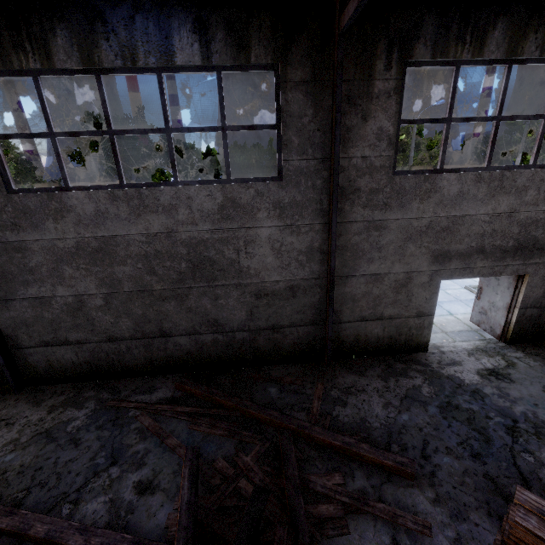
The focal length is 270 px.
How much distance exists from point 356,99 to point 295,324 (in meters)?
5.18

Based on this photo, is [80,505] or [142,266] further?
[142,266]

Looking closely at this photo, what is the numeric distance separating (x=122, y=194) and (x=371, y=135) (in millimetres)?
5334

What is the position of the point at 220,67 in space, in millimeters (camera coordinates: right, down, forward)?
(-980, -3834, 5102)

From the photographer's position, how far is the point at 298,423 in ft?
18.1

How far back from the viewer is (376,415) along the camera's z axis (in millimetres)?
5859

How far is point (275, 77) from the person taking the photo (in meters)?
5.23

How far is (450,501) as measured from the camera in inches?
170

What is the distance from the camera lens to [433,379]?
22.2 ft

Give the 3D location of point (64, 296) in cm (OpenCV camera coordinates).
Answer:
(-485, 57, 635)

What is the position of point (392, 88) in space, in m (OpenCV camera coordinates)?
(2.38, -3.64, 5.39)

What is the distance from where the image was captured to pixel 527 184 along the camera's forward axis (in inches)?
247

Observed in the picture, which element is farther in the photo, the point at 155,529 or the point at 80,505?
the point at 80,505

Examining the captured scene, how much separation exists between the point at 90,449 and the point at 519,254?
35.3 ft

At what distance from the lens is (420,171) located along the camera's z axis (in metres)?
6.05

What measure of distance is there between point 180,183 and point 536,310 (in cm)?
988

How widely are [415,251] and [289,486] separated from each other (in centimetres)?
557

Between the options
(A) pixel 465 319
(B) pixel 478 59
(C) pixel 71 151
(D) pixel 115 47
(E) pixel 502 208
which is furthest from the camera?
(C) pixel 71 151

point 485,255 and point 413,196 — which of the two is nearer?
point 413,196

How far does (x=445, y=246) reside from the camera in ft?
21.9

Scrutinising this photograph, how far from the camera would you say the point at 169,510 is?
4.38 metres

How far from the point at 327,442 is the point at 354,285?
11.5 ft

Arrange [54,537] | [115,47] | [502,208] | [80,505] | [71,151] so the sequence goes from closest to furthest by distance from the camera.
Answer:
1. [54,537]
2. [80,505]
3. [115,47]
4. [502,208]
5. [71,151]
